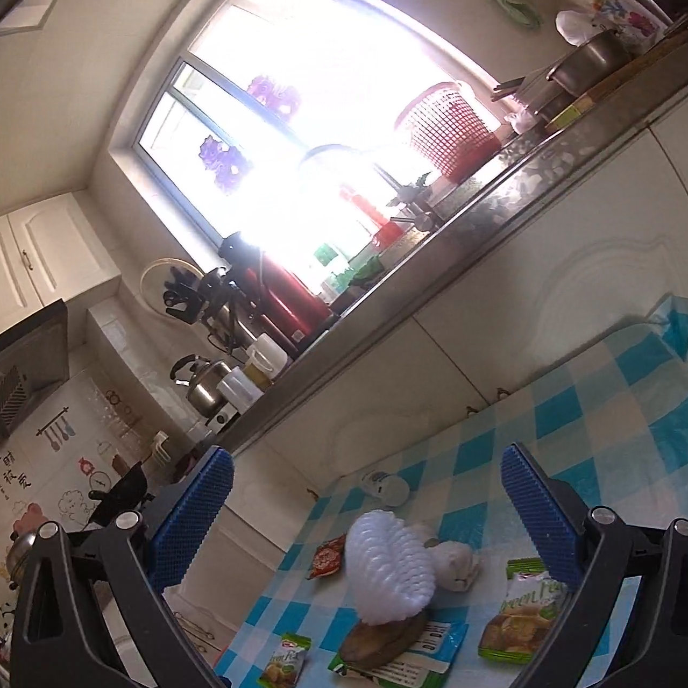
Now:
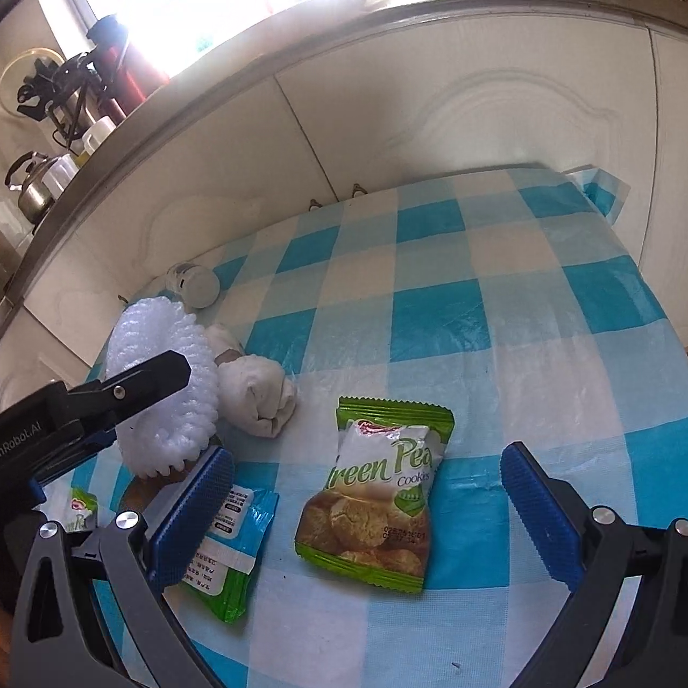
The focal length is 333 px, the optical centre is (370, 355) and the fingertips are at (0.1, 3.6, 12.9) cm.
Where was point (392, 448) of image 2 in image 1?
[538, 584]
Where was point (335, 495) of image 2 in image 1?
[504, 616]
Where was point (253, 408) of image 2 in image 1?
[453, 574]
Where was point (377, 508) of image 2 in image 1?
[529, 619]
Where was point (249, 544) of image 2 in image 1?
[446, 655]
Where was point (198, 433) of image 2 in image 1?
[430, 592]
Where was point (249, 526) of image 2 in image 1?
[447, 645]
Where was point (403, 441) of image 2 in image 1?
[545, 579]
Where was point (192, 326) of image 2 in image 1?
[405, 528]
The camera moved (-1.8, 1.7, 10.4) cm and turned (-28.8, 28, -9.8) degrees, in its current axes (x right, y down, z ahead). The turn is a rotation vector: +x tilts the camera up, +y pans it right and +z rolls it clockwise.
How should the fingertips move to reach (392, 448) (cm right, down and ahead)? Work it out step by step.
Same point in image 1: (538, 584)
Lens distortion: too large to triangulate
Depth by eye ≈ 12.9 cm
Right of the camera = (x - centre x) · depth / focal length = (392 - 370) · 12.9 / 333 = 0.9 cm
Down from the camera = (y - centre y) · depth / focal length = (448 - 355) · 12.9 / 333 = 3.6 cm
Offset = (right, down, depth) - fingertips = (0.9, 3.6, 12.9) - (0.1, 3.6, 12.9) = (0.8, 0.0, 0.0) cm
Between the fingers? yes
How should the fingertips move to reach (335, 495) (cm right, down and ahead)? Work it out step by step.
Same point in image 1: (504, 616)
Lens distortion: too large to triangulate
Depth by eye ≈ 12.6 cm
Right of the camera ≈ -1.4 cm
Down from the camera ≈ 5.7 cm
Offset = (right, down, depth) - fingertips = (-1.4, 5.7, 12.6) - (0.1, 3.6, 12.9) = (-1.5, 2.1, -0.3) cm
Between the fingers? no
